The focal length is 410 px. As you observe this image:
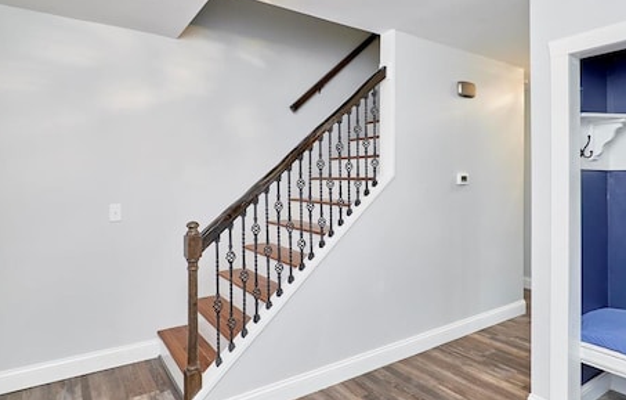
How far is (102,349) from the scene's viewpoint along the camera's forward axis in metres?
2.90

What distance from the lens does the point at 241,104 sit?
10.9ft

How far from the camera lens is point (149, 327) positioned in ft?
9.99

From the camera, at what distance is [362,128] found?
13.4ft

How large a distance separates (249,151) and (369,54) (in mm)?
1646

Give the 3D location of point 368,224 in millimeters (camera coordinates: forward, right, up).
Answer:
(2850, 381, -165)

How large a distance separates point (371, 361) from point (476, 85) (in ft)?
7.78

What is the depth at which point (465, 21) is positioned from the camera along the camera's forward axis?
8.98ft

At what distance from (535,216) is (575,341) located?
2.19ft

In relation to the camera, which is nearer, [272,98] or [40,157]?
[40,157]

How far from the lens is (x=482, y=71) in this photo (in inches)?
138

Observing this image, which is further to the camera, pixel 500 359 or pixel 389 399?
pixel 500 359

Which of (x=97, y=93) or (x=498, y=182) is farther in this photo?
(x=498, y=182)

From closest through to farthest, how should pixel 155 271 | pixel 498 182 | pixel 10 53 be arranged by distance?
pixel 10 53
pixel 155 271
pixel 498 182

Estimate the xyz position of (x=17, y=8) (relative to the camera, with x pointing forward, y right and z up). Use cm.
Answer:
(251, -182, 118)

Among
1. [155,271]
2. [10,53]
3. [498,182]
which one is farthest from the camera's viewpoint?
[498,182]

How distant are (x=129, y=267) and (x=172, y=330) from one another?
1.78 feet

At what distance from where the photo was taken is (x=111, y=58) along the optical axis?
2.81 m

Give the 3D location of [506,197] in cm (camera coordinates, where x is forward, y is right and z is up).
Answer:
(376, 177, 3)

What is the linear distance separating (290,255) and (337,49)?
2084mm

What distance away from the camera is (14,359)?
264cm

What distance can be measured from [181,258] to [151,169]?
27.3 inches

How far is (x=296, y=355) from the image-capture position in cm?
257
